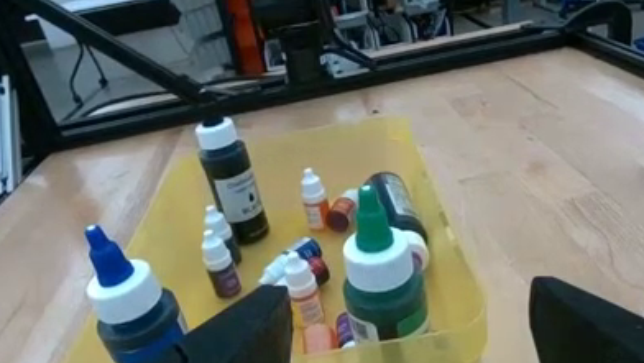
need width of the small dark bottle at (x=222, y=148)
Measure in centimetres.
around 3.0 centimetres
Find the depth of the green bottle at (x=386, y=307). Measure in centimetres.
around 19.3 centimetres
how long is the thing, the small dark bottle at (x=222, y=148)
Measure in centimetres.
around 9.6 centimetres
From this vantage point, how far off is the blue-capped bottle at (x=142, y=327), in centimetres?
around 20.8 centimetres
